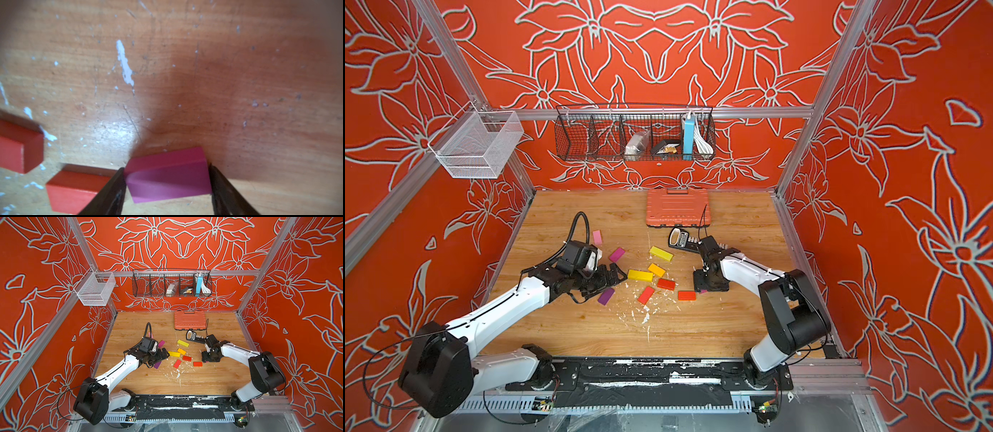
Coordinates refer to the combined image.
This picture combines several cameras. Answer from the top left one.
Operator: Measure how far the magenta block @ 166,179 and the surface at 284,20 are from each other. (in millimeters) No need to be exact. Number only.
Robot: 116
Operator: Measure how far the surface at 247,187 and the red-orange block @ 74,190 are from each other. (in millimeters) No need to be exact. Number only.
Robot: 140
Operator: Measure how far the surface at 305,72 and the surface at 129,42 are from each other. (in millimeters) No need to be exact. Number only.
Robot: 112
